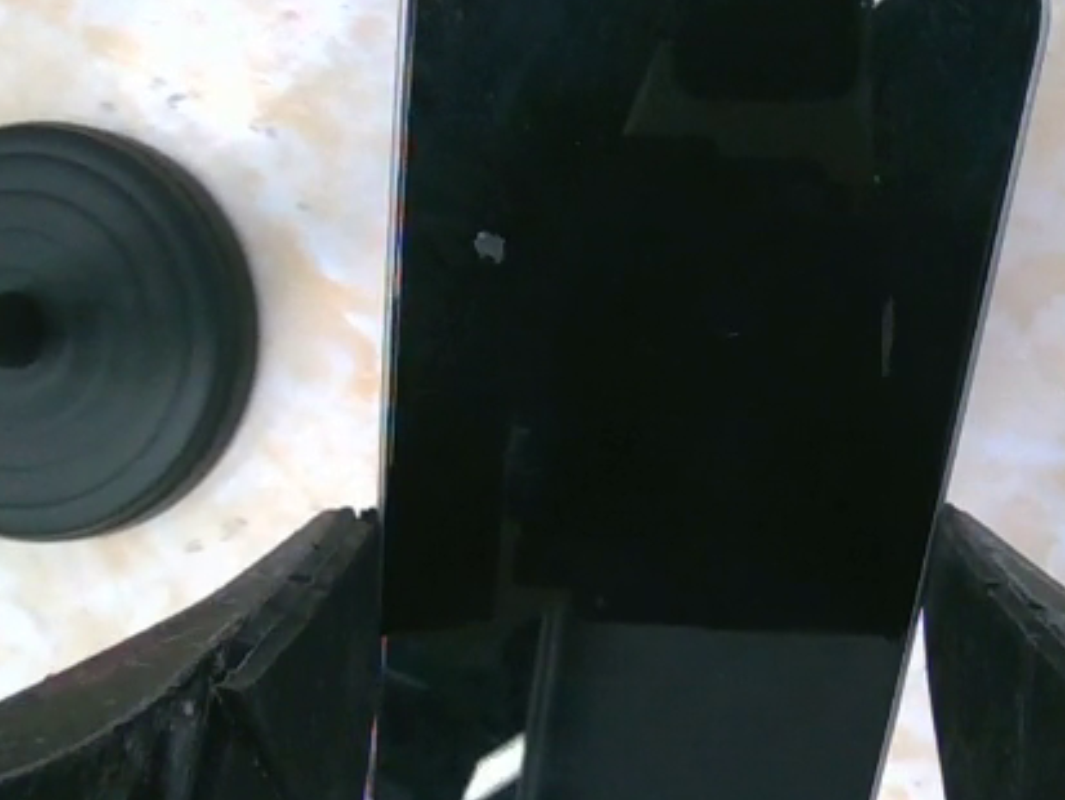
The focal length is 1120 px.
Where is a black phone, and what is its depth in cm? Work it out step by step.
Location: (710, 274)
Opposite edges: (388, 368), (953, 448)
Apparent size = sqrt((953 - 388)**2 + (448 - 368)**2) = 571 px
True size ~ 6.8 cm
Depth = focal length * true size / apparent size = 1120 * 6.8 / 571 = 13.3 cm
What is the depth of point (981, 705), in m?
0.118
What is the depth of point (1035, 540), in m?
0.293
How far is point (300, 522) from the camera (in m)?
0.303
